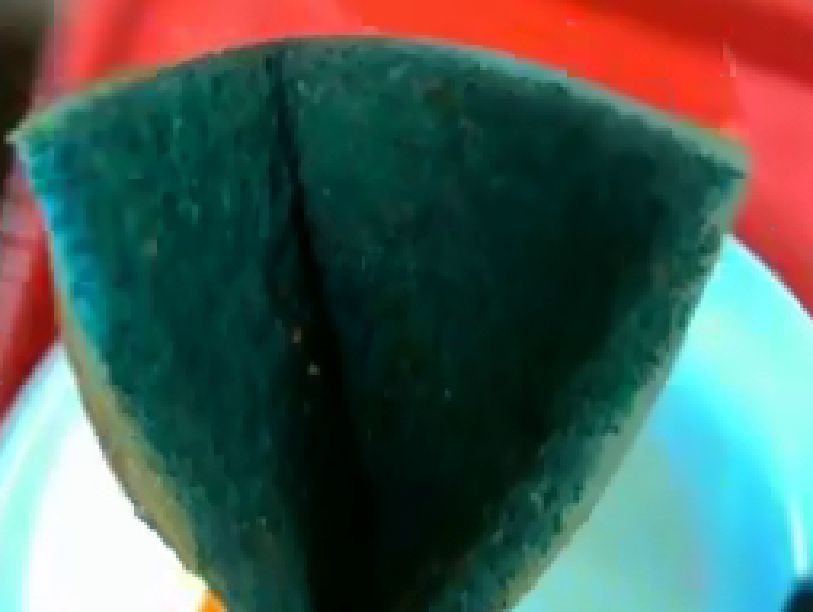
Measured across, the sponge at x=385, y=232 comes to 5 cm.
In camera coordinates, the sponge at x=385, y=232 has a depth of 8 cm.
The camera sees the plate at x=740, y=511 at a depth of 23 cm.
